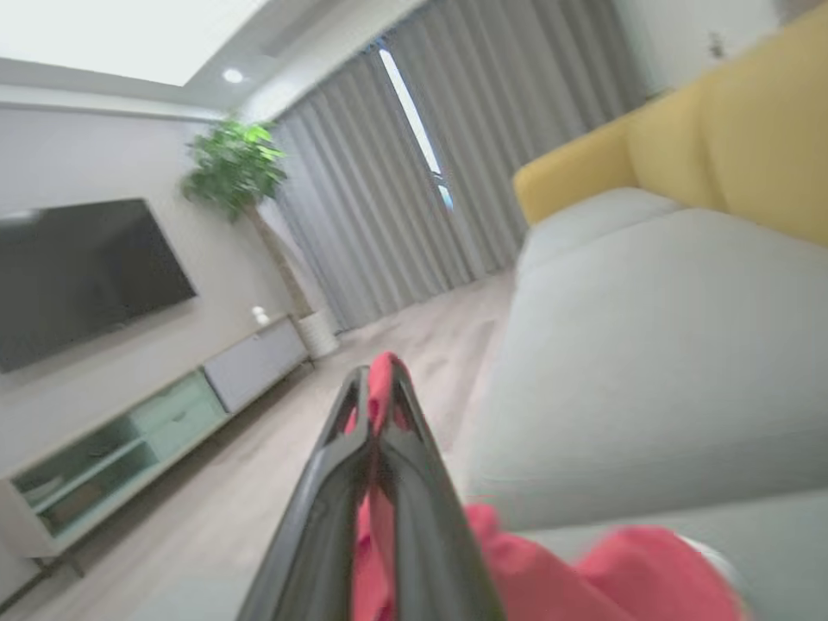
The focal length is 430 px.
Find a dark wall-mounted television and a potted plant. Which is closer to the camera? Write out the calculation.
Dark wall-mounted television: pixel (57, 272), depth ≈ 215.2 cm
Potted plant: pixel (237, 175), depth ≈ 313.6 cm
Compare the depths: 215.2 < 313.6
Closer to the camera: dark wall-mounted television
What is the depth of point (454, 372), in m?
1.858
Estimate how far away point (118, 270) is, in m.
2.437
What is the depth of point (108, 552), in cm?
178.5
